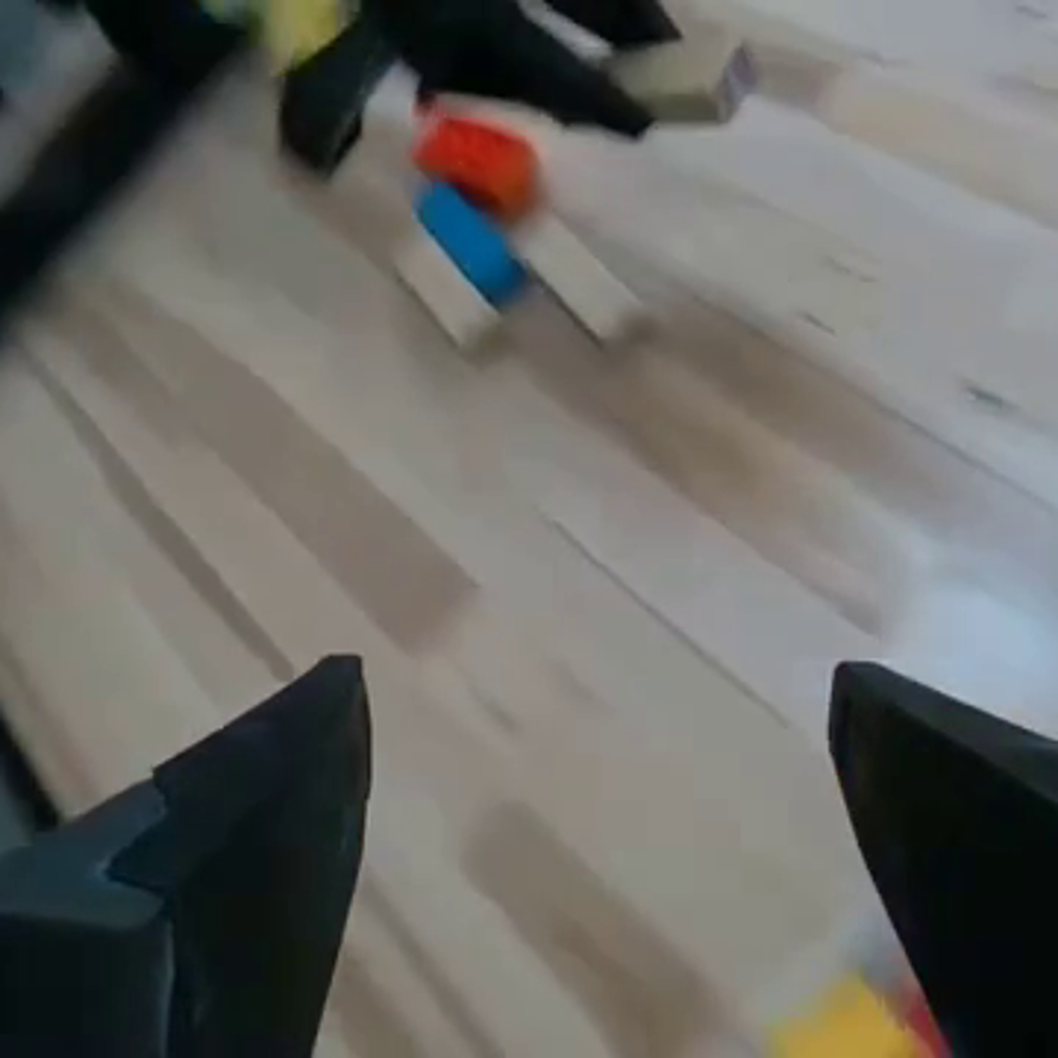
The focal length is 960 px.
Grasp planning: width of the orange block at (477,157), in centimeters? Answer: 3.8 cm
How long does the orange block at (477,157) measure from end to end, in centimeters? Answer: 6.9 cm
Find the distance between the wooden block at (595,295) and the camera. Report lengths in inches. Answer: 18.1 in
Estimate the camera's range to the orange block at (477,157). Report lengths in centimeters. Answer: 49.0 cm
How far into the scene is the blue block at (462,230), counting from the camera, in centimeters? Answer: 48.9 cm
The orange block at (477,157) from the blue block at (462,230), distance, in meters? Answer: 0.039 m
